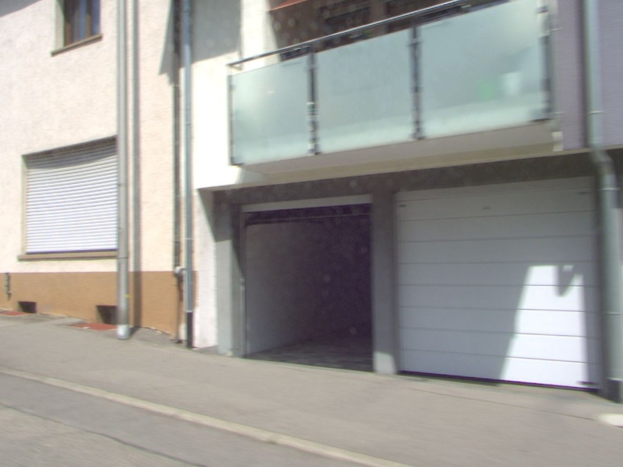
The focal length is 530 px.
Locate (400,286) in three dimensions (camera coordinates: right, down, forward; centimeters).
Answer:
(113, 65, 671)

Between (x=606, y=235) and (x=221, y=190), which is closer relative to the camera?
(x=606, y=235)

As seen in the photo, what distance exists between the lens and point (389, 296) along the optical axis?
656 cm

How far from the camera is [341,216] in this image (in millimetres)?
7356

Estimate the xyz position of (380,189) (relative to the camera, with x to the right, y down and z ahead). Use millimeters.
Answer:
(869, -537, 6655)

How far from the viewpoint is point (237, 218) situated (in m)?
7.96

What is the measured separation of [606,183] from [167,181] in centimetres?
590

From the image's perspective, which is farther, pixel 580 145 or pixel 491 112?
pixel 580 145

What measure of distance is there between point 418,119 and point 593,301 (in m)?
2.72

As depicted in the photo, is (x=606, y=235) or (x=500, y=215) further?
(x=500, y=215)

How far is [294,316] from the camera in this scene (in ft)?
31.1

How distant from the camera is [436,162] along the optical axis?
6.02m

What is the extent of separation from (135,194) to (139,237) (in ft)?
2.17

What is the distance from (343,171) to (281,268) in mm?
3086

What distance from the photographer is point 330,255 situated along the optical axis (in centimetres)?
1079

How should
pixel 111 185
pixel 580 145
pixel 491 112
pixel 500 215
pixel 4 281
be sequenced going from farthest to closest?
pixel 4 281 → pixel 111 185 → pixel 500 215 → pixel 580 145 → pixel 491 112

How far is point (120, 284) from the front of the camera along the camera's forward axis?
7505 millimetres

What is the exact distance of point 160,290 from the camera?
802 centimetres

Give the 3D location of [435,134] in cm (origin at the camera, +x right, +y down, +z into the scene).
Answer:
(122, -94, 518)

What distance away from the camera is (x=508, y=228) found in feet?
20.2

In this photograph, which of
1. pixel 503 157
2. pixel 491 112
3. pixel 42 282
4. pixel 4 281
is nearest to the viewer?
pixel 491 112

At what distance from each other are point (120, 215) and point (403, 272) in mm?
4086

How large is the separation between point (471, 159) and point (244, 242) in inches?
148
